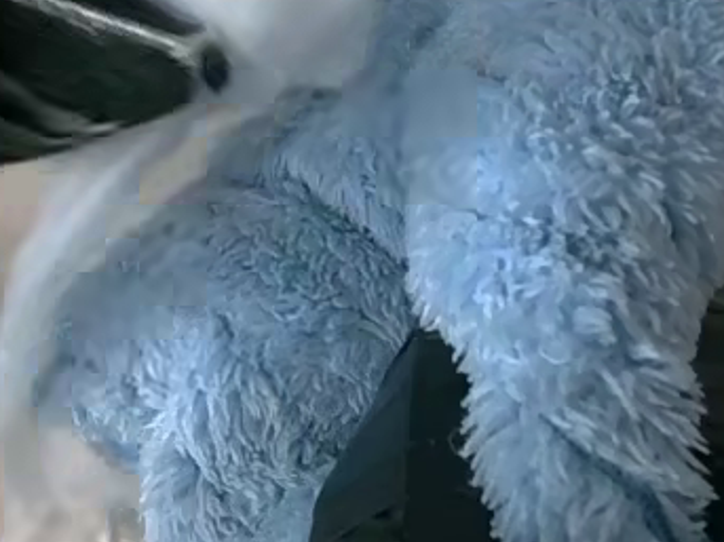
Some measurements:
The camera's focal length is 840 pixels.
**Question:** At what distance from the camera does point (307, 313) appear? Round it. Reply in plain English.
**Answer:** The estimated depth of point (307, 313) from the camera is 9 cm.

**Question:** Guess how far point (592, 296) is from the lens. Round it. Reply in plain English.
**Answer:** The distance between the lens and point (592, 296) is 6 cm.

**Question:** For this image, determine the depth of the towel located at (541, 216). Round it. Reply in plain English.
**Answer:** In this image, the depth of the towel located at (541, 216) is roughly 6 cm.

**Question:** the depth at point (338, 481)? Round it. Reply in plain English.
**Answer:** The z-distance from the camera to point (338, 481) is 6 cm.

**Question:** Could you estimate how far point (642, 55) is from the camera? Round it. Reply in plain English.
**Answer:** The depth of point (642, 55) is 7 cm.

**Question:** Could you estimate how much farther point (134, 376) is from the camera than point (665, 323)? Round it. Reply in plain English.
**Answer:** The distance from the camera to point (134, 376) exceeds that to point (665, 323) by 5 cm.

